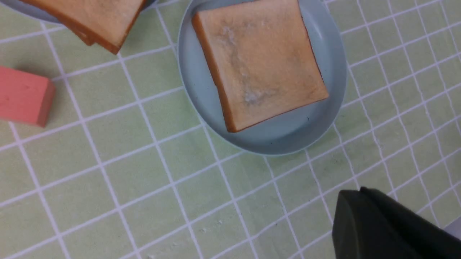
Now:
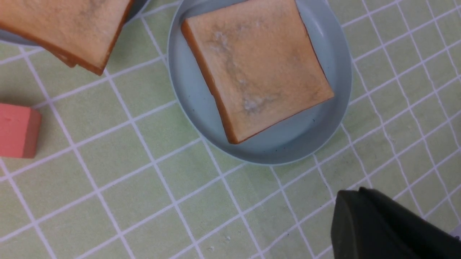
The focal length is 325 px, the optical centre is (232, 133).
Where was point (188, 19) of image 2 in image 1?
[199, 12]
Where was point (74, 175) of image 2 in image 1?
[80, 147]
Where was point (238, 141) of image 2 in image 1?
[237, 129]
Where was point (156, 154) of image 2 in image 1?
[158, 136]
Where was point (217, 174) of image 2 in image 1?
[214, 160]
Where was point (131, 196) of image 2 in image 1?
[133, 172]
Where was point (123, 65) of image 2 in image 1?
[135, 49]
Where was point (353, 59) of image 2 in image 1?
[349, 65]
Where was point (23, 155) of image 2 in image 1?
[37, 122]
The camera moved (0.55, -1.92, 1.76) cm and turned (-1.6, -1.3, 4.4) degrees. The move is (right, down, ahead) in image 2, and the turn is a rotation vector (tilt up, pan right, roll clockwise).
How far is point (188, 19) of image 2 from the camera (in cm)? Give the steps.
Match in image 1: (199, 12)
Lens distortion: small
Corrected for the turn = (199, 12) rotated by (1.6, 1.3, -4.4) degrees = (197, 5)
Disparity in y = 5 - 19 = -14 px
Pixels from centre = 5 - 133 = -128 px
Depth = (focal length * move down - pixels from centre * move ahead) / disparity = (325 * (-1.92) - (-128) * 1.76) / (-14) = (-624 - (-225.28)) / (-14) = -398.72 / (-14) = 28.5 cm
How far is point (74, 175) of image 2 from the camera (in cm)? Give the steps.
Match in image 1: (80, 147)
Lens distortion: small
Corrected for the turn = (80, 147) rotated by (1.6, 1.3, -4.4) degrees = (90, 149)
Disparity in y = 149 - 175 = -26 px
Pixels from centre = 149 - 133 = 16 px
Depth = (focal length * move down - pixels from centre * move ahead) / disparity = (325 * (-1.92) - 16 * 1.76) / (-26) = (-624 - 28.16) / (-26) = -652.16 / (-26) = 25.1 cm
